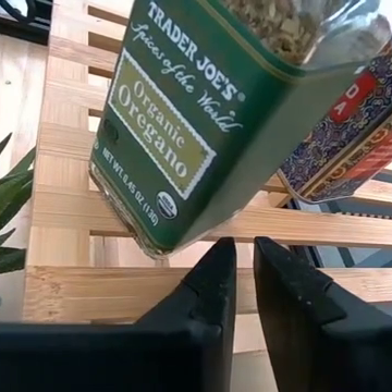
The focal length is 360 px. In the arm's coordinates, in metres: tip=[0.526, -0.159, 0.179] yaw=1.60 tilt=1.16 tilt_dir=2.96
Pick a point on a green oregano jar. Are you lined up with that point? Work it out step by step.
Green oregano jar: pixel (210, 120)
Going straight down, the gripper lands at: (223, 274)
Offset right in the picture: about -0.031 m
Offset up in the picture: about -0.002 m
Picture right, in the arm's axes = (cos(yaw), sin(yaw)) = (cos(1.60), sin(1.60)) = (-0.029, 1.000)
Picture up, in the arm's axes = (-sin(yaw), cos(yaw)) = (-1.000, -0.029)
Move = offset right * picture right + offset up * picture up = -0.031 * (-0.029, 1.000) + (-0.002) * (-1.000, -0.029) = (0.003, -0.031) m
Target = tip + move = (0.526, -0.159) + (0.003, -0.031) = (0.529, -0.190) m
Length of the move = sqrt(0.003^2 + (-0.031)^2) = 0.031 m
Lined up (within 0.02 m)? 0.031 >= 0.02, so no
